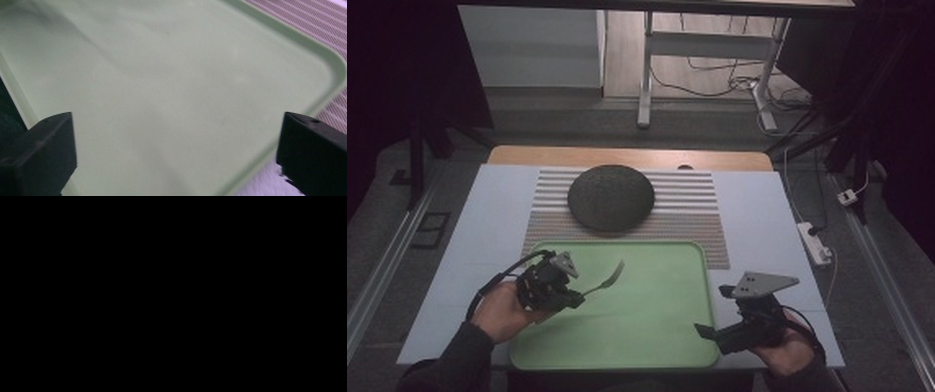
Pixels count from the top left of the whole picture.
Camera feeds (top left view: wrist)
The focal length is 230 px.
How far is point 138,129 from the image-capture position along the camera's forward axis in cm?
20.4

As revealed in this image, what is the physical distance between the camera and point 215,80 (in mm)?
232

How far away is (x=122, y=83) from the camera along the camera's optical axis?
9.18 inches

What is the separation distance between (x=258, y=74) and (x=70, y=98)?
18.7 centimetres

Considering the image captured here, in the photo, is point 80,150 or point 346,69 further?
point 346,69

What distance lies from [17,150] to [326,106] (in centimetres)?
23.4

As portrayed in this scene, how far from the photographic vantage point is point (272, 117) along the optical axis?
20.7 cm

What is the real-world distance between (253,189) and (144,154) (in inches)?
3.49

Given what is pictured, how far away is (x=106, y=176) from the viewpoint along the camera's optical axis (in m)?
0.181

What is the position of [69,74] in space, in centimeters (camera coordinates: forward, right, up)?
(24.2, -11.2, 2.5)

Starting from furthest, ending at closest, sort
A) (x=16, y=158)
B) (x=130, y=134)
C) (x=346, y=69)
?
(x=346, y=69) → (x=130, y=134) → (x=16, y=158)

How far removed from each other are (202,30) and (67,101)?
0.168 m

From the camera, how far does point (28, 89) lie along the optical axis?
233 mm

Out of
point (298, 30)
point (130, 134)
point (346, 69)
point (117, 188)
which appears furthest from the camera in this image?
point (298, 30)

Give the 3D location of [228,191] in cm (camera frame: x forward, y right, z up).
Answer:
(16.8, 4.0, -6.8)

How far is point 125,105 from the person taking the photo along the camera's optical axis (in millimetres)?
218

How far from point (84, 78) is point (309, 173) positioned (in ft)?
0.709

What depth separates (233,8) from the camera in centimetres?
28.8

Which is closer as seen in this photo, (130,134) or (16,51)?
(130,134)

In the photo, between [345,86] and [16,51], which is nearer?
[345,86]

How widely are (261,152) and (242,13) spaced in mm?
171

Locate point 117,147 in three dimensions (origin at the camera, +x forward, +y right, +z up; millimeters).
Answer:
(195, -48, -43)

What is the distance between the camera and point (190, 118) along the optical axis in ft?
0.684
